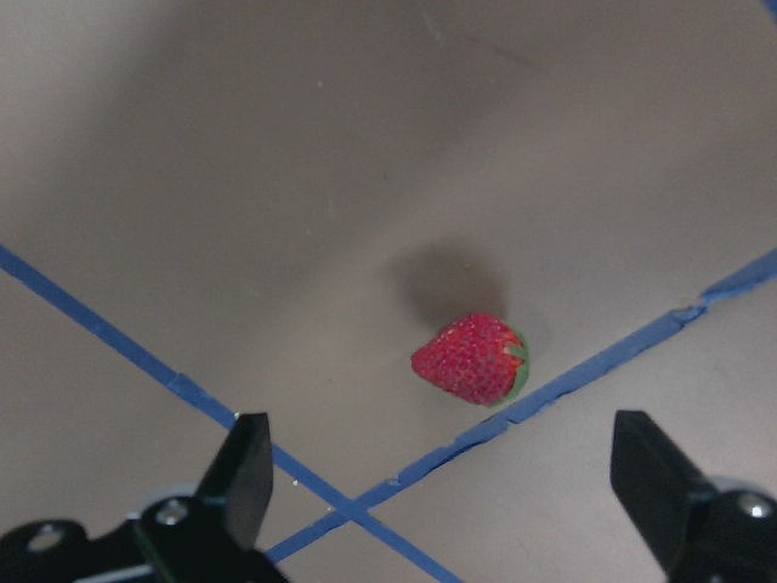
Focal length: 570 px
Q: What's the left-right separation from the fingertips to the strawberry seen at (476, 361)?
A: 13 mm right
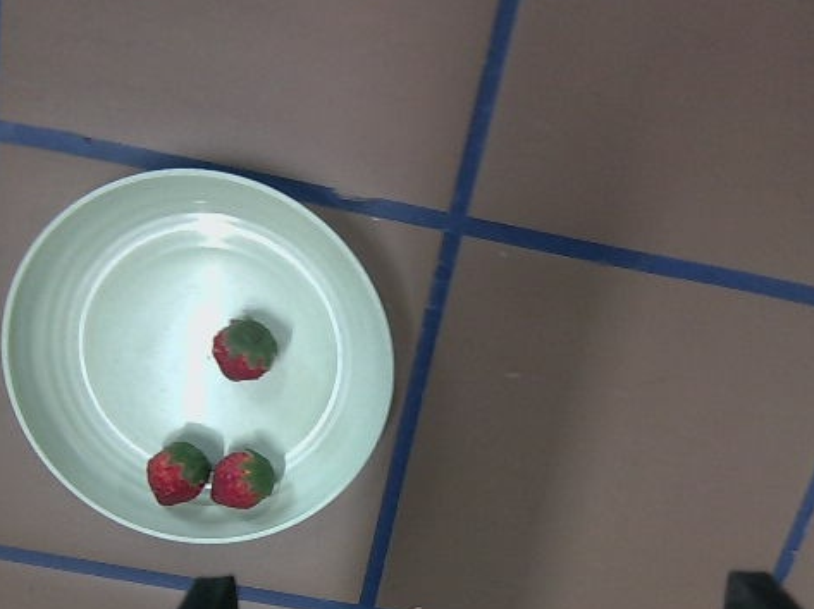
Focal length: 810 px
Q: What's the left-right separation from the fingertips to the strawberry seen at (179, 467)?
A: 145 mm left
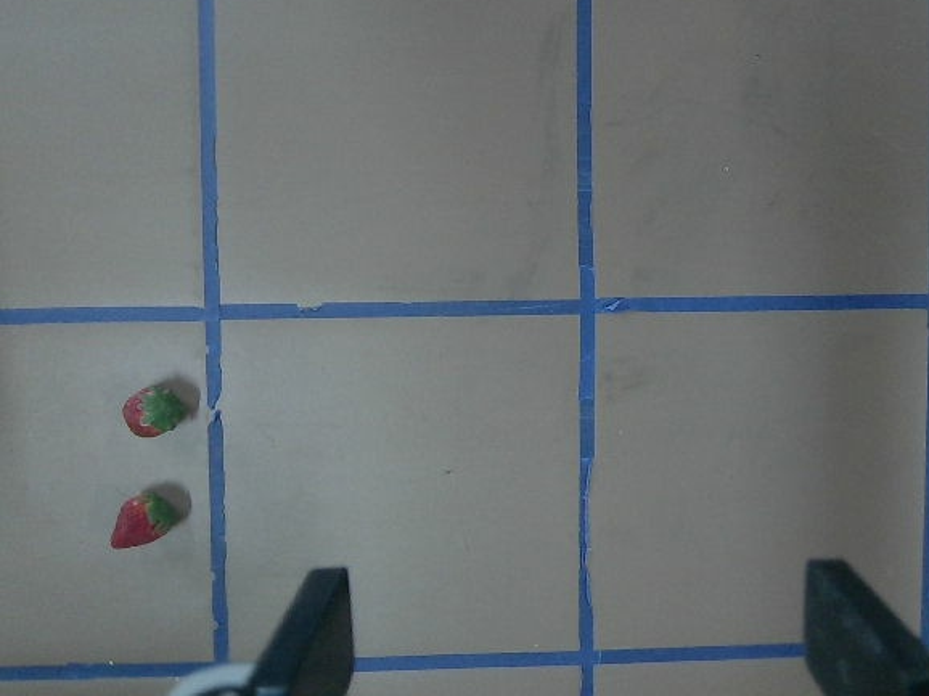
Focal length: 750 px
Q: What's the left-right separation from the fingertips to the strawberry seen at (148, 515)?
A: 247 mm left
